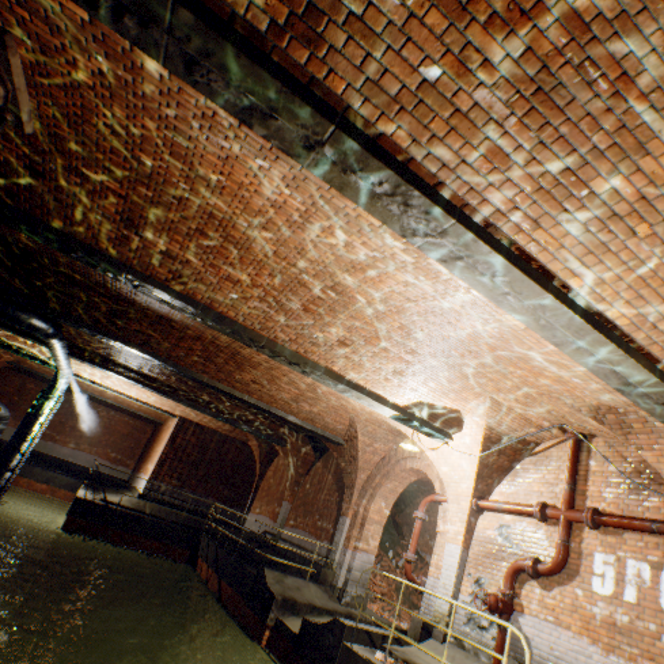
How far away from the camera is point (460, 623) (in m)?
8.32

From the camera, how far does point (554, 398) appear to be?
22.6 ft

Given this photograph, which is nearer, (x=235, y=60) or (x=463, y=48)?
(x=463, y=48)

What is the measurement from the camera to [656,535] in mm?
6222

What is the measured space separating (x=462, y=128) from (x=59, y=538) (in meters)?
19.2

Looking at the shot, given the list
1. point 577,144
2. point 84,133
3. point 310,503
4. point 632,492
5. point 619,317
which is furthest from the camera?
point 310,503

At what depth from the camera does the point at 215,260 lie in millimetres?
6691

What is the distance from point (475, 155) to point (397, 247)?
1.46 m

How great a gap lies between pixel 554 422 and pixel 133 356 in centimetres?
1261

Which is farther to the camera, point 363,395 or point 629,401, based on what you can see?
point 363,395

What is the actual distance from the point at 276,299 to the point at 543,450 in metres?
6.25

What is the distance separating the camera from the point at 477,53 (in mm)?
2876

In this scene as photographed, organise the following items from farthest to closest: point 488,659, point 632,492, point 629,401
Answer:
point 488,659
point 632,492
point 629,401

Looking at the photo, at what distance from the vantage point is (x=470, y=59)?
2.91 meters

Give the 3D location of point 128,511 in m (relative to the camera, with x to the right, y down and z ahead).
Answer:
(-8.03, 7.12, 17.28)

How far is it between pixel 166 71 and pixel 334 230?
83.0 inches

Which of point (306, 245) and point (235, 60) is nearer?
point (235, 60)

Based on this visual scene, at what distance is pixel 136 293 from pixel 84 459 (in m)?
23.1

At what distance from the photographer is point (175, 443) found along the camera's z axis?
20730mm

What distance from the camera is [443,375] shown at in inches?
304

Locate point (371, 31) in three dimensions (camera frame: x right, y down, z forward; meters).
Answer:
(0.26, -1.95, 2.93)

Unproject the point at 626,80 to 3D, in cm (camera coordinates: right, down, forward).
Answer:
(188, -160, 276)

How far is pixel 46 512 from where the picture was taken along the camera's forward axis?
2415 centimetres
